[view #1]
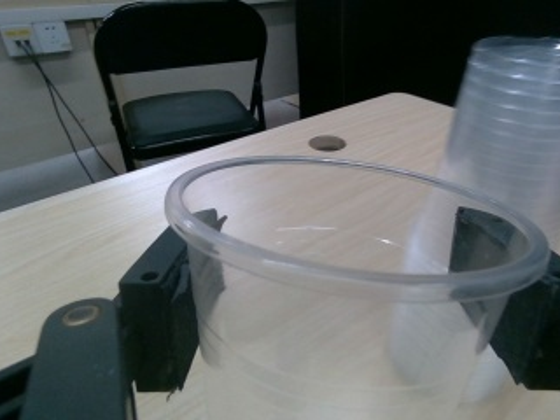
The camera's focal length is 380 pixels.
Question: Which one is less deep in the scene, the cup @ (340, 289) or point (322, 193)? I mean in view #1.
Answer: cup @ (340, 289)

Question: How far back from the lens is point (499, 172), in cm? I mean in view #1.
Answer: 14.5

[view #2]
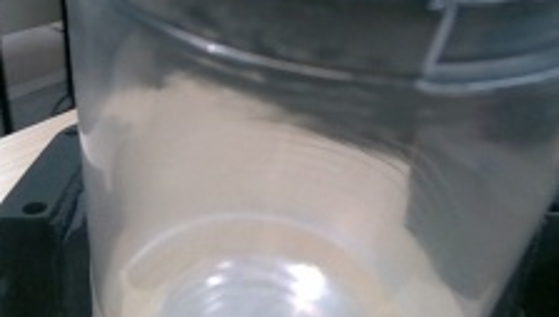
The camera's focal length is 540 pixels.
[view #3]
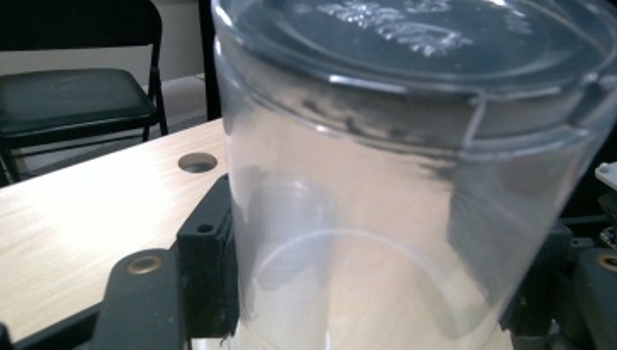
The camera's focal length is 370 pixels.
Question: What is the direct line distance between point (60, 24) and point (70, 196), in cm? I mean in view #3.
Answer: 66.4

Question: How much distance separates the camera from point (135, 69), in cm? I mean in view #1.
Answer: 97.1

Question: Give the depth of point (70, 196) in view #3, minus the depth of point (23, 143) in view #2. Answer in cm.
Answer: -6.1

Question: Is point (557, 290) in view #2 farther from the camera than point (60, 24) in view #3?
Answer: no

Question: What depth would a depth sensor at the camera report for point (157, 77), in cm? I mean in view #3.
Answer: 111.6

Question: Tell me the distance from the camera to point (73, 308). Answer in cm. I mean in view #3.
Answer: 30.0

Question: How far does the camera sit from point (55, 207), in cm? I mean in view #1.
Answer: 38.9

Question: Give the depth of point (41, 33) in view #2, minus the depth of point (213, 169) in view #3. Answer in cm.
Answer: 123.9

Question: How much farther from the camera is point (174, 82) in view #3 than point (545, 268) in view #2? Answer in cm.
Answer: 168.7

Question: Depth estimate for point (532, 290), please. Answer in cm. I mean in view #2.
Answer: 8.3

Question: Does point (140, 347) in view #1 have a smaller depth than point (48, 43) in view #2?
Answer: yes

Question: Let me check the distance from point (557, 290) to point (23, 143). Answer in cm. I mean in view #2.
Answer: 47.1

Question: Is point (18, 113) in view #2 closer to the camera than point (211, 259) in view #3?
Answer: no

